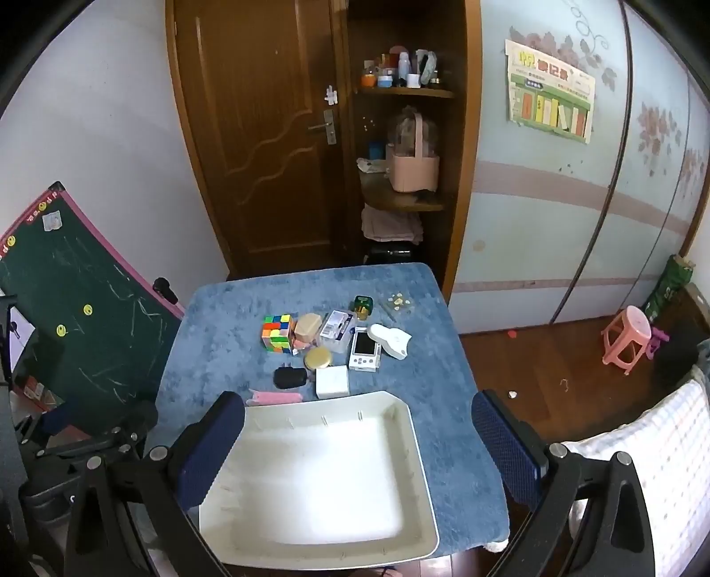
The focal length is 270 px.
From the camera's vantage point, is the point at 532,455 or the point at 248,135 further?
the point at 248,135

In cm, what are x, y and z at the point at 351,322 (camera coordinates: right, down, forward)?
(-1.6, 1.7, 53.7)

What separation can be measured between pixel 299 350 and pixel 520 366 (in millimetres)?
1150

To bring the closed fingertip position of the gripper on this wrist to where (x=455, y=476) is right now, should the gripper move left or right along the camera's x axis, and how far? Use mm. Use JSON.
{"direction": "right", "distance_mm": 147}

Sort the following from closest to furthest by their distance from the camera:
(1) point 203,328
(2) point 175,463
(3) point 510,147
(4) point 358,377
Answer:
(2) point 175,463 < (4) point 358,377 < (1) point 203,328 < (3) point 510,147

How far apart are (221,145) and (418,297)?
50.94 inches

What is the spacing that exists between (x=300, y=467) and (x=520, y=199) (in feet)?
3.32

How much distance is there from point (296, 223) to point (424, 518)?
5.037ft

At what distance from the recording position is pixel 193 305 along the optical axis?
0.65 meters

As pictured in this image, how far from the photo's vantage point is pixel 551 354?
1212 mm

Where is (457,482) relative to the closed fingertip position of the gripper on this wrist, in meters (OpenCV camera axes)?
(0.150, 0.221, 0.215)

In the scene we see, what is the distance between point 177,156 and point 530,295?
1.90 m

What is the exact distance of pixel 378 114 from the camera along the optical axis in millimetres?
1049

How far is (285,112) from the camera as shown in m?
1.02

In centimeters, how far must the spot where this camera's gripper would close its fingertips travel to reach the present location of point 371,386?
35.8

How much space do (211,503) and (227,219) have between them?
5.037ft

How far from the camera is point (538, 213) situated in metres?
0.82

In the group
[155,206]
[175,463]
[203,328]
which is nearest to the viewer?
[175,463]

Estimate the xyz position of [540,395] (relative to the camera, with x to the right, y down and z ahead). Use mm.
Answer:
(867, 389, 1067)

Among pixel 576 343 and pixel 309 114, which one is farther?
pixel 576 343

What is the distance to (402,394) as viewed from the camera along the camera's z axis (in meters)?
0.46

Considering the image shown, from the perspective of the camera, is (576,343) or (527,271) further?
(576,343)

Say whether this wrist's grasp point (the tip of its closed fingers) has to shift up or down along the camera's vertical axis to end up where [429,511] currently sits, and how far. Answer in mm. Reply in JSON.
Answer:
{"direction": "down", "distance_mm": 200}

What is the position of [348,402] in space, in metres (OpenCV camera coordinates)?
(-0.016, 0.128, 0.383)

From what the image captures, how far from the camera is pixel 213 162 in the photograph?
1162 mm

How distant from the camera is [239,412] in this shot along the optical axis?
10.2 centimetres

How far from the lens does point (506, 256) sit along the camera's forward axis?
977 mm
